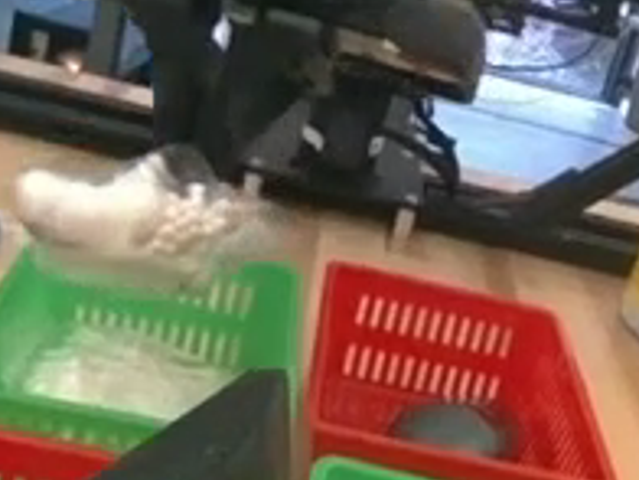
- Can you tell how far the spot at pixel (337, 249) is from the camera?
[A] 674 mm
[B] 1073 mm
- A
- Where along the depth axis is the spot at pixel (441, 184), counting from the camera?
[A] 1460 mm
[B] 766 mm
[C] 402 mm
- B
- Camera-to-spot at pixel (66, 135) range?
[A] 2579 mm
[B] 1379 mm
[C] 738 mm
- C
